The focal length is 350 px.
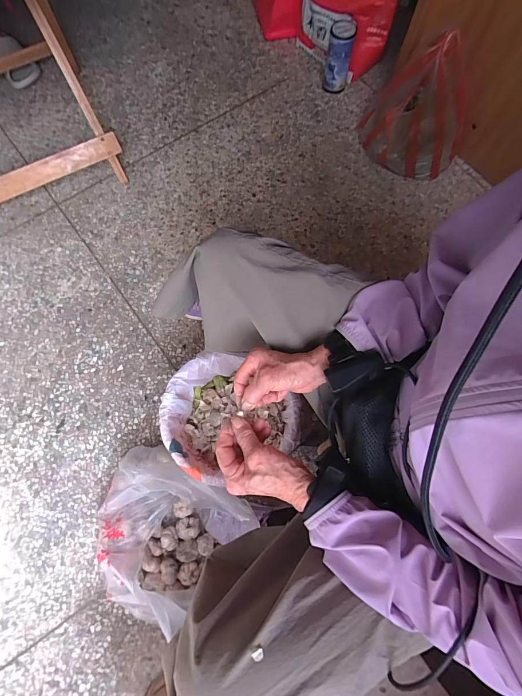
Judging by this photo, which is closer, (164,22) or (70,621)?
(70,621)

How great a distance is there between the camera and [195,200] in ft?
3.360

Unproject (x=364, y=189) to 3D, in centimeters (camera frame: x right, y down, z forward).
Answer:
(30.7, -47.0, 104.2)

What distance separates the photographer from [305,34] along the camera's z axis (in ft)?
3.768

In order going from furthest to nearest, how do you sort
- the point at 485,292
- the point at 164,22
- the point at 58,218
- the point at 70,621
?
the point at 164,22
the point at 58,218
the point at 70,621
the point at 485,292

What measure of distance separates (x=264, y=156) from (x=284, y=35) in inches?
21.01

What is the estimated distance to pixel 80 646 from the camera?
723mm

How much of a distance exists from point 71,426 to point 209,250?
25.54 inches

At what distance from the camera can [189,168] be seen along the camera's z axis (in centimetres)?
106.0

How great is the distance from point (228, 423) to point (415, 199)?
927 mm

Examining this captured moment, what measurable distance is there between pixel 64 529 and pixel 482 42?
1.481m

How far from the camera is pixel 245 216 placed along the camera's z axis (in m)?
1.016

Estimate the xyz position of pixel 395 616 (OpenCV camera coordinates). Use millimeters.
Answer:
(131, 262, 342)

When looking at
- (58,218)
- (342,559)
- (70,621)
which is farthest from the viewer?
(58,218)

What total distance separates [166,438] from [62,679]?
22.03 inches

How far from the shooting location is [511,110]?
2.948 ft

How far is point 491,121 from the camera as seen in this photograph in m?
0.956

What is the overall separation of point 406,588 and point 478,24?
1141 millimetres

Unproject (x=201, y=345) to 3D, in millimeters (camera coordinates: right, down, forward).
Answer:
(-152, -7, 902)

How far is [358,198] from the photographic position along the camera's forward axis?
1032mm

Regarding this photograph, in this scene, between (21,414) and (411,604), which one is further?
(21,414)

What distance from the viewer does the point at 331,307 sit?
1.480 feet

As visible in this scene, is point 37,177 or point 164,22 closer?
point 37,177
